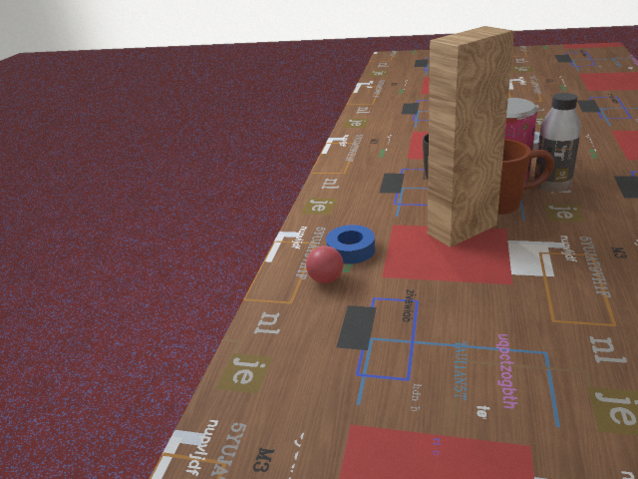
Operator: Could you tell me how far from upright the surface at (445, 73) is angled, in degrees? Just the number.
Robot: 0
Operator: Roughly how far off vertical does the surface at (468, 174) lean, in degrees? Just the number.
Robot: 0
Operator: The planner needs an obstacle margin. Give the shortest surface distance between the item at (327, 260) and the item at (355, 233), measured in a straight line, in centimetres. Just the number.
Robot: 1.5
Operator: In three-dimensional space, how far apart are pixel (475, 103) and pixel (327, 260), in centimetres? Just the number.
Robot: 23.3
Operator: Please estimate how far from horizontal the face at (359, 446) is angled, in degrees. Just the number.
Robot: 0
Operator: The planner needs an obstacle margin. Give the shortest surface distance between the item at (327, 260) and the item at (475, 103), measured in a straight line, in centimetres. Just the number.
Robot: 13.2
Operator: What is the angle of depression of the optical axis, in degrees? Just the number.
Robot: 32
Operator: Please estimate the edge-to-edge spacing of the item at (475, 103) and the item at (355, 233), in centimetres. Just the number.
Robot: 7.1
